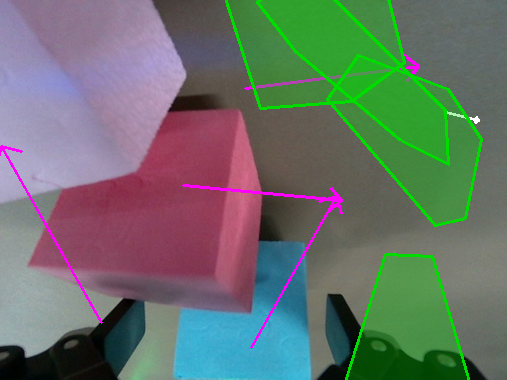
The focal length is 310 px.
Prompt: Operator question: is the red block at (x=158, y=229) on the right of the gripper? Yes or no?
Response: No

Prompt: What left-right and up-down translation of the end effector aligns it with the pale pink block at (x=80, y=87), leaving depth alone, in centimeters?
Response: Left by 2.5 cm and up by 9.2 cm

